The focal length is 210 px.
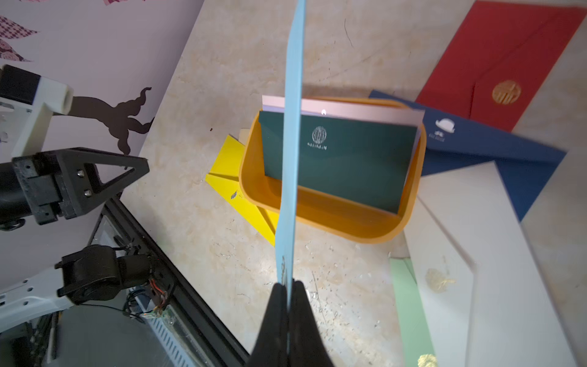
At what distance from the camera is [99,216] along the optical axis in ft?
2.13

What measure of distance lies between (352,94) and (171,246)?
48.8 centimetres

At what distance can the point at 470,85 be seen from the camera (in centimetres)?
27.2

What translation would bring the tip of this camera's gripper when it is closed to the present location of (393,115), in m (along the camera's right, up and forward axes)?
(0.121, 0.116, 0.140)

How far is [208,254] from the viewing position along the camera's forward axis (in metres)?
0.42

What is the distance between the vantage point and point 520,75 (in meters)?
0.25

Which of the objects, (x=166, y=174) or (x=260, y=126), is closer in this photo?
(x=260, y=126)

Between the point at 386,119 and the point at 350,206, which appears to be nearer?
the point at 386,119

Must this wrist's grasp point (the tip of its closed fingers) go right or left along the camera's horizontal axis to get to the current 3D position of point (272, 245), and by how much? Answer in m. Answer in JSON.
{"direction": "left", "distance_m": 0.026}

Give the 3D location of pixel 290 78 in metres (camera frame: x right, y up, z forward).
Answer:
(0.002, 0.037, 0.083)

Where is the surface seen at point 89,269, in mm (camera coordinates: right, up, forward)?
(-348, -154, 363)

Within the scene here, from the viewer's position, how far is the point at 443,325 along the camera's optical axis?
0.790 ft

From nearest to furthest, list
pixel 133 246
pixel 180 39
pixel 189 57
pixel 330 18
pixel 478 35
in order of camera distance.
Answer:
pixel 478 35 < pixel 330 18 < pixel 133 246 < pixel 189 57 < pixel 180 39

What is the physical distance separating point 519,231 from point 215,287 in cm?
45.4

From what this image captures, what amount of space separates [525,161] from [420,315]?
0.21 metres

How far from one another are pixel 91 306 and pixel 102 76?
1.922 feet

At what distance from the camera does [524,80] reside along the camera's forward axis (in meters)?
0.25

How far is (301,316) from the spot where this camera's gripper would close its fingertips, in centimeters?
2.5

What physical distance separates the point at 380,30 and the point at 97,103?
703mm

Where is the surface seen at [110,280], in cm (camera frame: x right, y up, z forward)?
(-32.2, -17.8, 37.7)

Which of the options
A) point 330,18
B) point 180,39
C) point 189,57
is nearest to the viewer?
point 330,18

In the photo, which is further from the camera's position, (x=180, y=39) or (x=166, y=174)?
(x=180, y=39)

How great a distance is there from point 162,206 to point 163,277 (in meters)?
0.16

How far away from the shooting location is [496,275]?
0.23 metres

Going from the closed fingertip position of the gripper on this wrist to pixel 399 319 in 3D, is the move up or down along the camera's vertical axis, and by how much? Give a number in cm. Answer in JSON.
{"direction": "down", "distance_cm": 11.8}

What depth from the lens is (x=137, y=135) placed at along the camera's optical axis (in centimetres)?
65.5

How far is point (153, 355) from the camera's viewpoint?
0.43 m
